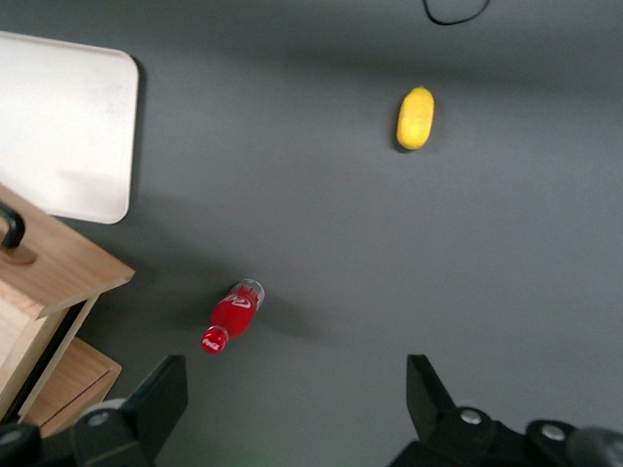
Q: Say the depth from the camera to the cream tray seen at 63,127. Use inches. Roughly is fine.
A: Approximately 23 inches.
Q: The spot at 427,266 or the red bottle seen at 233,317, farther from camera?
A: I'd go with the spot at 427,266.
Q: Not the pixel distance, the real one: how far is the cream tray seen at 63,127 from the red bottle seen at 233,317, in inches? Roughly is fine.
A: Around 17 inches, point to point.
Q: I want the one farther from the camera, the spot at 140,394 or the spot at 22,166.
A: The spot at 22,166 is deeper.
